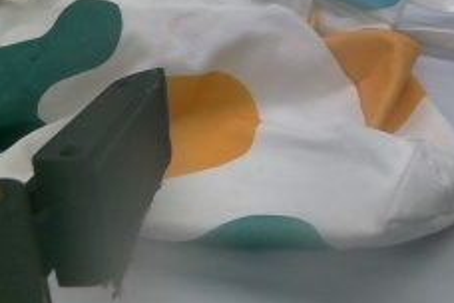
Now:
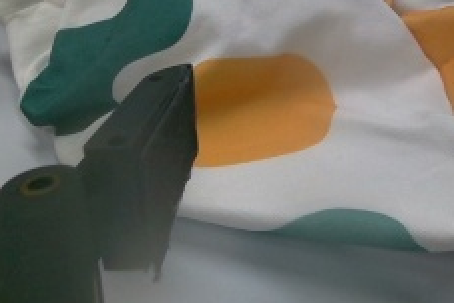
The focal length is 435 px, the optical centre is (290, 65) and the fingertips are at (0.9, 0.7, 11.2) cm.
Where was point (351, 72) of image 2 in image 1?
[275, 89]
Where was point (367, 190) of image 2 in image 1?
[282, 196]
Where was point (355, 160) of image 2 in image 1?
[273, 169]
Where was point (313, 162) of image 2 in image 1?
[237, 174]
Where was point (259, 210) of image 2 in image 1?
[183, 221]
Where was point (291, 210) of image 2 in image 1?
[213, 219]
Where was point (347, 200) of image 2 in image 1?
[265, 207]
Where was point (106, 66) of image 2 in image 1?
[31, 86]
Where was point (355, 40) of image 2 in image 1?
[279, 60]
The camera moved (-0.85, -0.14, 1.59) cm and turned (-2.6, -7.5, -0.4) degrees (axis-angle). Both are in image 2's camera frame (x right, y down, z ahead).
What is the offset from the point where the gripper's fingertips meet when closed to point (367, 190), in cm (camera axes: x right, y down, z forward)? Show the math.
Same point in image 1: (282, 196)
Lens distortion: small
With the camera's turn undone = (282, 196) rotated by (2.6, 7.5, 0.4) degrees = (338, 176)
Disparity in x = 338 - 367 = -29 px
Pixels from centre = 338 - 290 = 48 px
Depth = (focal length · move right - pixels from centre · move ahead) / disparity = (435 · (-0.85) - 48 · 1.59) / (-29) = (-369.75 - 76.32) / (-29) = -446.07 / (-29) = 15.4 cm
Right of the camera = (x - centre x) · depth / focal length = (367 - 290) · 15.4 / 435 = 2.7 cm
Down from the camera = (y - centre y) · depth / focal length = (190 - 65) · 15.4 / 435 = 4.4 cm
Offset = (right, down, depth) - fingertips = (2.7, 4.4, 15.4) - (0.9, 0.7, 11.2) = (1.8, 3.7, 4.2) cm
Between the fingers? no
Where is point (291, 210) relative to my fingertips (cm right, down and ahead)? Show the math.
Same point in image 1: (213, 219)
Lens distortion: small
With the camera's turn undone = (213, 219) rotated by (2.6, 7.5, 0.4) degrees = (270, 195)
Disparity in x = 270 - 291 = -21 px
Pixels from centre = 270 - 290 = -20 px
Depth = (focal length · move right - pixels from centre · move ahead) / disparity = (435 · (-0.85) - (-20) · 1.59) / (-21) = (-369.75 - (-31.8)) / (-21) = -337.95 / (-21) = 16.1 cm
Right of the camera = (x - centre x) · depth / focal length = (291 - 290) · 16.1 / 435 = 0.0 cm
Down from the camera = (y - centre y) · depth / focal length = (210 - 65) · 16.1 / 435 = 5.4 cm
Offset = (right, down, depth) - fingertips = (0.0, 5.4, 16.1) - (0.9, 0.7, 11.2) = (-0.9, 4.7, 4.9) cm
Between the fingers? no
